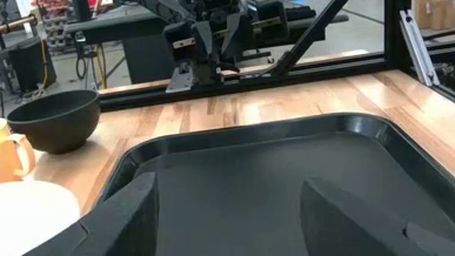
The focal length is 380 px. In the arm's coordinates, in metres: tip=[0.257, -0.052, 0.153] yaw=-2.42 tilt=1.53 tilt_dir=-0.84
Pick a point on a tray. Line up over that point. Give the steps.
Tray: pixel (286, 154)
Going straight down, the gripper lands: below the image
Gap right in the image ≈ 0.080 m
Gap up in the image ≈ 0.373 m
Image right, in the arm's axes = (cos(yaw), sin(yaw)) = (cos(-2.42), sin(-2.42)) = (-0.751, -0.661)
Image up, in the arm's axes = (-sin(yaw), cos(yaw)) = (0.661, -0.751)
Move = gap right × image right + gap up × image up = 0.080 × (-0.751, -0.661) + 0.373 × (0.661, -0.751) = (0.186, -0.333) m
Goal = tip + move = (0.257, -0.052) + (0.186, -0.333) = (0.443, -0.385) m
Distance to move = √(0.186² + (-0.333)²) = 0.381 m
Lined up already (within 0.02 m)? 0.381 ≥ 0.02, so no
